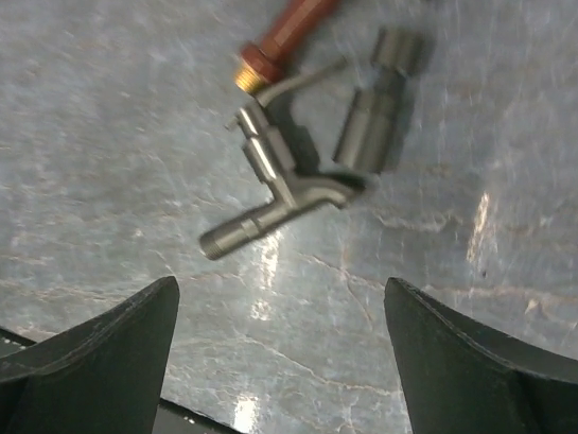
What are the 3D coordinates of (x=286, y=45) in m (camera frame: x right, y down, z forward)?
(-0.001, -0.092, 0.224)

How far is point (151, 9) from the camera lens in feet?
0.882

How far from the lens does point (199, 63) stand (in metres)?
0.263

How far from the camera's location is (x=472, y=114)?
0.217m

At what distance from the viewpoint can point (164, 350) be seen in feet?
0.417

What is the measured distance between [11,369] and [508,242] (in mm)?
223

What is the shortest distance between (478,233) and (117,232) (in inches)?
9.57

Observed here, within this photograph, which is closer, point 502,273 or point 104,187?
point 502,273

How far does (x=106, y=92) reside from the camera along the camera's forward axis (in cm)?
29.0

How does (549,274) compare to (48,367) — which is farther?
(549,274)

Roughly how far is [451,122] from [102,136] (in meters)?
0.232

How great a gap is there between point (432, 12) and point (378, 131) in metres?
0.069

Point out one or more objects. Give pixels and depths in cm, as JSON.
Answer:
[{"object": "reddish-brown tap", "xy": [304, 9], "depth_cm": 21.6}, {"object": "dark grey bent tap", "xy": [289, 175], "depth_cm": 23.2}]

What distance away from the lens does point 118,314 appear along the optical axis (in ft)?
0.345

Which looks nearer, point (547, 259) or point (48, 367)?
point (48, 367)

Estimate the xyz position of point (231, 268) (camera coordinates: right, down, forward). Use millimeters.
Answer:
(-38, 35, 277)

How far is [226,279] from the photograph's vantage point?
27.9 cm

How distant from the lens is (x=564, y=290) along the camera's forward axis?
0.703ft
